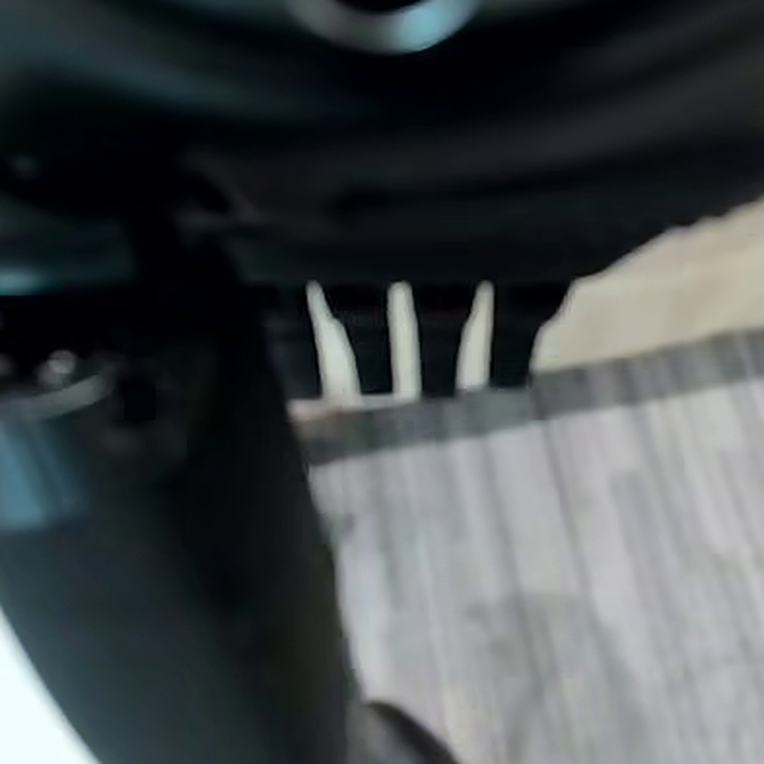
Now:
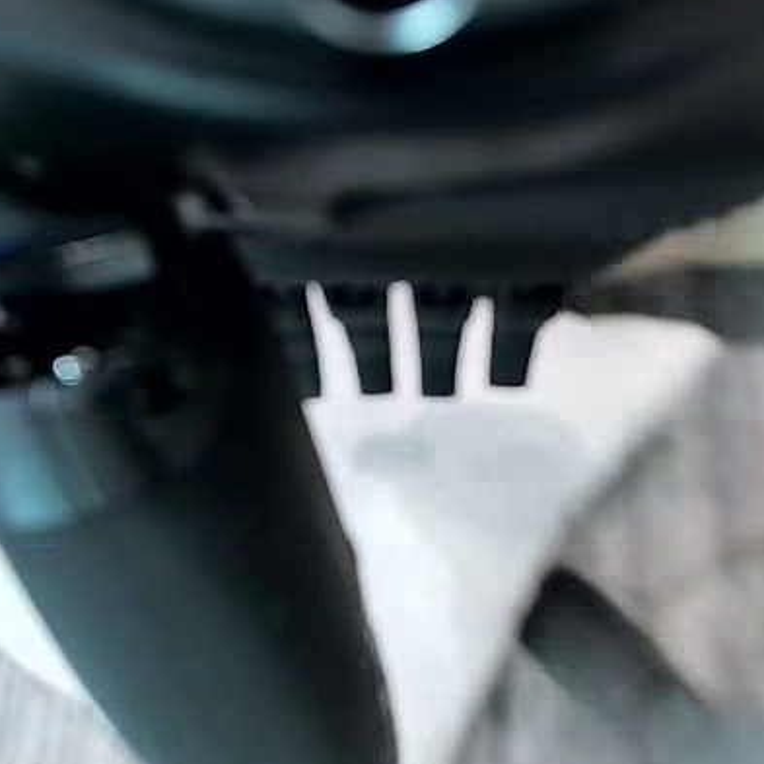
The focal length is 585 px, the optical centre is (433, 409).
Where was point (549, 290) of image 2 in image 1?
on the gripper
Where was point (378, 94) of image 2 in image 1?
on the gripper
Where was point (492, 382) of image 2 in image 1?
on the gripper
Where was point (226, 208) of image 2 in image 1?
on the gripper
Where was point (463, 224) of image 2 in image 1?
on the gripper
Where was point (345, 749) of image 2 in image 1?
on the gripper
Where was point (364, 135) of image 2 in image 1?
on the gripper
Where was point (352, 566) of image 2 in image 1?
on the gripper
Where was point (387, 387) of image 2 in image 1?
on the gripper
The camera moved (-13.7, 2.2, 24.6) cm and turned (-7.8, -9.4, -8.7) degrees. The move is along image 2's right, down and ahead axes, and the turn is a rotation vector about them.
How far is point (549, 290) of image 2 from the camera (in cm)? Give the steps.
Match in image 1: it moves with the camera, so can't triangulate
Depth: about 10.9 cm
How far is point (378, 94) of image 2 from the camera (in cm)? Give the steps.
Match in image 1: it moves with the camera, so can't triangulate
Depth: about 4.9 cm
